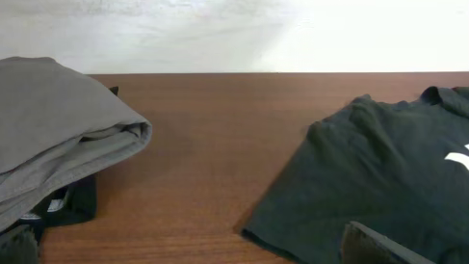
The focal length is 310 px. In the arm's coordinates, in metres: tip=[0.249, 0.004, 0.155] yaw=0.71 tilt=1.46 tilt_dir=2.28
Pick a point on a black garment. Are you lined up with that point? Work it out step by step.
Black garment: at (384, 171)
Spot straight below the gripper: below the picture
Error right in the picture ≈ 0.221 m
Error up in the picture ≈ 0.212 m
Picture right, in the arm's axes = (cos(yaw), sin(yaw)) = (cos(0.71), sin(0.71)) = (0.758, 0.652)
Picture up, in the arm's axes = (-sin(yaw), cos(yaw)) = (-0.652, 0.758)
Move = error right * picture right + error up * picture up = 0.221 * (0.758, 0.652) + 0.212 * (-0.652, 0.758) = (0.029, 0.305) m
Goal = tip + move = (0.249, 0.004) + (0.029, 0.305) = (0.278, 0.309) m
Length of the move = sqrt(0.029^2 + 0.305^2) = 0.306 m
Lined up (within 0.02 m)? 0.306 >= 0.02, so no
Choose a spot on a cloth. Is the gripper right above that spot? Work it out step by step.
Cloth: at (5, 127)
Spot straight below the gripper: below the picture
Error right in the picture ≈ -0.181 m
Error up in the picture ≈ 0.194 m
Picture right, in the arm's axes = (cos(yaw), sin(yaw)) = (cos(0.71), sin(0.71)) = (0.758, 0.652)
Picture up, in the arm's axes = (-sin(yaw), cos(yaw)) = (-0.652, 0.758)
Move = error right * picture right + error up * picture up = -0.181 * (0.758, 0.652) + 0.194 * (-0.652, 0.758) = (-0.264, 0.029) m
Goal = tip + move = (0.249, 0.004) + (-0.264, 0.029) = (-0.015, 0.033) m
Length of the move = sqrt((-0.264)^2 + 0.029^2) = 0.266 m
Lined up (within 0.02 m)? 0.266 >= 0.02, so no
